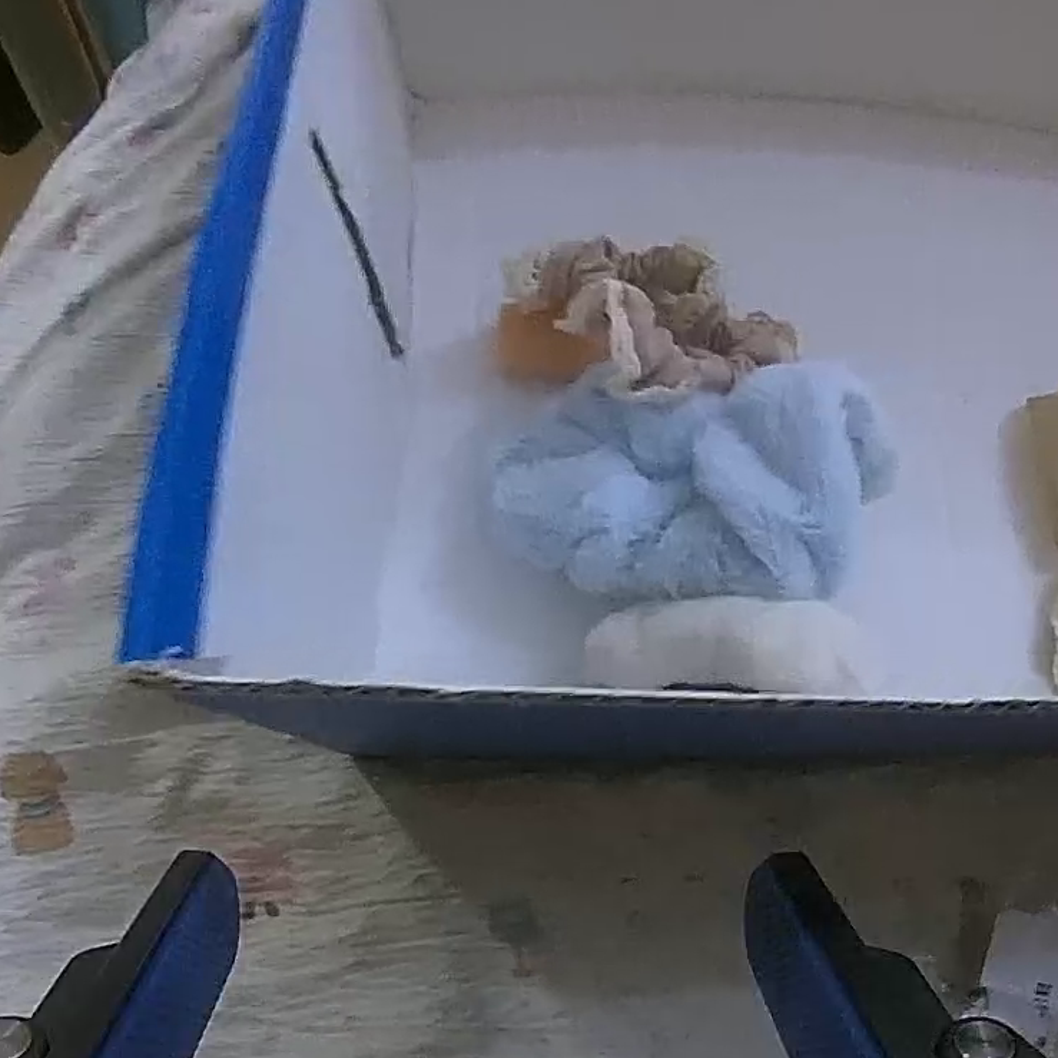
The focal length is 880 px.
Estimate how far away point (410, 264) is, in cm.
24.8
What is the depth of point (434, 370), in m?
0.240
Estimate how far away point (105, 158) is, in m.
0.315
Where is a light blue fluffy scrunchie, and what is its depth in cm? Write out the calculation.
Pixel: (647, 497)
Edges: (492, 485), (890, 479)
Size in pixels = sqrt((890 - 492)^2 + (485 - 479)^2) = 398 px
True size ≈ 9.1 cm
Distance from the camera = focal length * true size / size in pixels = 880 * 9.1 / 398 = 20.1 cm
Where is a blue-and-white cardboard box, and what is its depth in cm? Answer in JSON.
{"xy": [982, 89], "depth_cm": 23.0}
